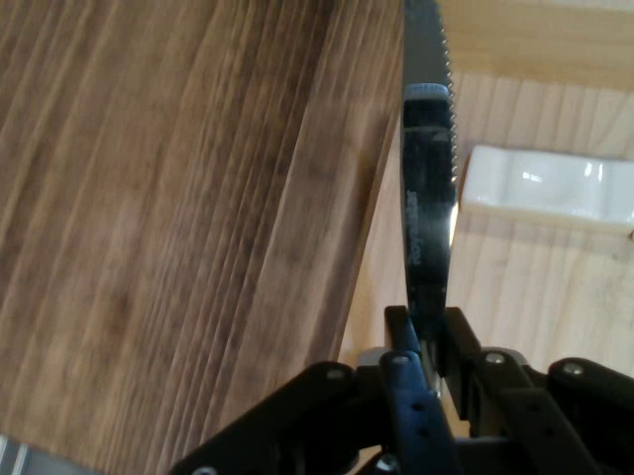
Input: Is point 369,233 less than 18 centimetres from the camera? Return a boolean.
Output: False
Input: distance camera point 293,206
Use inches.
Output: 12.8 inches
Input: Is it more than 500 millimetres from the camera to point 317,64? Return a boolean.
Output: False
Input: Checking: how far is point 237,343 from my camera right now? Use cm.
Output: 31.4 centimetres
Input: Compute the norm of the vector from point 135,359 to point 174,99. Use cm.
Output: 15.5 centimetres
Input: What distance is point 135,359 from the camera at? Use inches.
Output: 12.8 inches
